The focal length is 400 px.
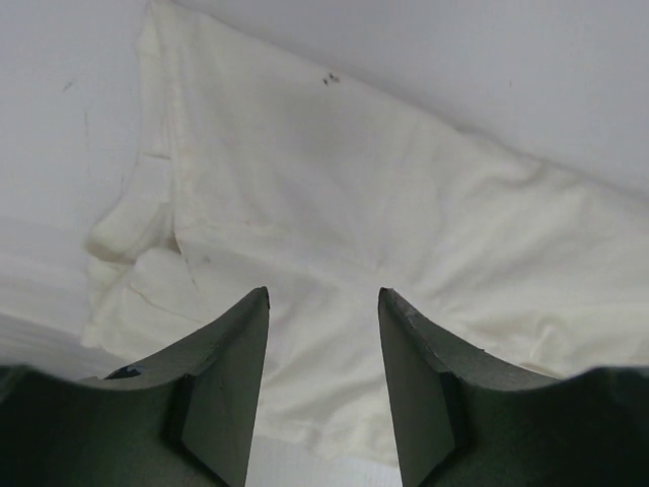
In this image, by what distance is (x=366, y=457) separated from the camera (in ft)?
0.97

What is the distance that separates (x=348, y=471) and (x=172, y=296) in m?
0.19

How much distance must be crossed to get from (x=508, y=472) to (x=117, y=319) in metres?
0.32

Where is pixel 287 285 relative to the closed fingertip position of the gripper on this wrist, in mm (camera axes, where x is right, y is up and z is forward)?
(-24, -7, 117)

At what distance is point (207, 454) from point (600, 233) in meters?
0.23

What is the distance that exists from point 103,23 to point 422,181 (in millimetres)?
232

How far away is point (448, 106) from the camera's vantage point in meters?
0.23

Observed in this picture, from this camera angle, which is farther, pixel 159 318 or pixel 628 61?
pixel 159 318

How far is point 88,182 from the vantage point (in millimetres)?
291

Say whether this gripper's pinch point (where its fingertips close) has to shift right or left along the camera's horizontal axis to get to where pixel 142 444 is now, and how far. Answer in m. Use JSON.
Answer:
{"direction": "left", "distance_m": 0.025}

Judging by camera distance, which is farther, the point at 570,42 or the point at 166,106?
the point at 166,106

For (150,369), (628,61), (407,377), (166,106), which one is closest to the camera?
(150,369)

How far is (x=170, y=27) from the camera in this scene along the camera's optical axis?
25.1 centimetres

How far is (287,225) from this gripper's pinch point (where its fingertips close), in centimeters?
11.7

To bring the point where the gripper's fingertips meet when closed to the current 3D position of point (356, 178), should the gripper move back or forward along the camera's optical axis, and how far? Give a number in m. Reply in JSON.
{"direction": "forward", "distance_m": 0.092}

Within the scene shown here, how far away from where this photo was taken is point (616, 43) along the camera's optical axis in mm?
205

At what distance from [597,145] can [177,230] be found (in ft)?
0.87

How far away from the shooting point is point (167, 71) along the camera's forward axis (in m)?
0.26

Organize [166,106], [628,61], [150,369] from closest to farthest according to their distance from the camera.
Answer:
[150,369] → [628,61] → [166,106]

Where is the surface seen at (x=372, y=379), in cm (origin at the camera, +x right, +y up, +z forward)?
(3.2, -9.0, 27.6)

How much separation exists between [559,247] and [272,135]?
0.603ft

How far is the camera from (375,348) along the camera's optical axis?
0.875 ft

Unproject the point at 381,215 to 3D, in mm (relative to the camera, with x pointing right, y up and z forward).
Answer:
(34, 21, 242)

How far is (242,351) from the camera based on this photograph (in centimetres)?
10.4

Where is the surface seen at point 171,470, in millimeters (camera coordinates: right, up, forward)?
(-26, -36, 65)

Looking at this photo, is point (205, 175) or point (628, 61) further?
point (205, 175)

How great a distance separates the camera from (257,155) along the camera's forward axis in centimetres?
25.7
